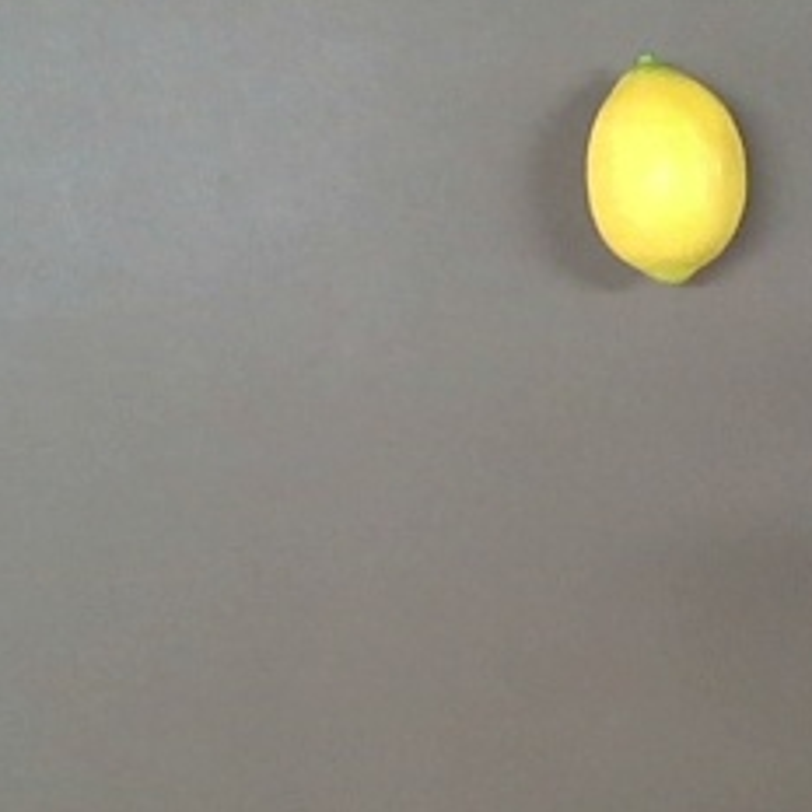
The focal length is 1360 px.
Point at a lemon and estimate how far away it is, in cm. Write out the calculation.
Pixel: (666, 162)
Opposite edges: (623, 257), (708, 88)
Span in the image = sqrt((708 - 623)**2 + (257 - 88)**2) = 189 px
Real span ~ 7.7 cm
Depth = focal length * real span / span in the image = 1360 * 7.7 / 189 = 55.4 cm
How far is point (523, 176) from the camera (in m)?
0.590
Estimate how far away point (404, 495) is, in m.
0.607
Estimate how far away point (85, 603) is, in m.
0.617
